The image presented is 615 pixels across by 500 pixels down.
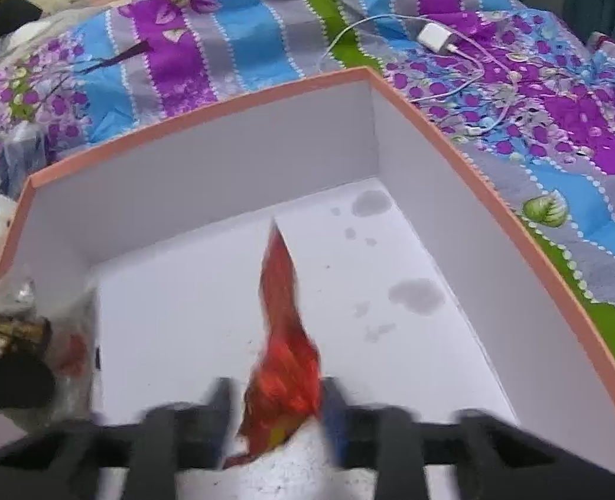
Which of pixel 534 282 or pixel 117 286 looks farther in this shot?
pixel 117 286

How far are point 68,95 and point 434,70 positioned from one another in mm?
502

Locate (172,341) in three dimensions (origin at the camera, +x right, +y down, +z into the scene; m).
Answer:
(-0.106, 0.072, 0.328)

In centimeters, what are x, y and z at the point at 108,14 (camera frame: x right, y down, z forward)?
(-29.5, -37.0, 55.5)

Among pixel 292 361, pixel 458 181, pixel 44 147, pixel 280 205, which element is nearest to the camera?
pixel 292 361

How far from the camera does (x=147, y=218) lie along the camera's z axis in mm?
384

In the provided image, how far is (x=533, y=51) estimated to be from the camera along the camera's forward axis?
547 millimetres

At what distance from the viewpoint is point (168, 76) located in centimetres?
56.4

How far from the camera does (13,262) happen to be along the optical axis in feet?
0.868

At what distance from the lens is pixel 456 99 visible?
0.493 metres

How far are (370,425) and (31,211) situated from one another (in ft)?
1.088

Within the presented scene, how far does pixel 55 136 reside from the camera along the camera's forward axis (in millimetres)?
518

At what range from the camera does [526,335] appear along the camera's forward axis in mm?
214

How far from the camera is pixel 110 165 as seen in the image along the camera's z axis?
0.337 m

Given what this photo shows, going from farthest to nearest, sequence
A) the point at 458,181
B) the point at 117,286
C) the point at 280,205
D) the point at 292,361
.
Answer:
the point at 280,205
the point at 117,286
the point at 458,181
the point at 292,361

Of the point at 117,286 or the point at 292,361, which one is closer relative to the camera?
the point at 292,361

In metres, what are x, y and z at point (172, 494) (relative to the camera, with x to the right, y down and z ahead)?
(-0.020, 0.037, 0.057)

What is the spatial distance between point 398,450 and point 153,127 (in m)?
0.324

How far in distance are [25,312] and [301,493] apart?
187mm

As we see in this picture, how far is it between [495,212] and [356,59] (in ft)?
1.489

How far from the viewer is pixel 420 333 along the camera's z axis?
300 mm

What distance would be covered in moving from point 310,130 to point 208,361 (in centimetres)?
20.9

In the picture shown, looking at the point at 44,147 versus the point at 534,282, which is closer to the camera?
the point at 534,282
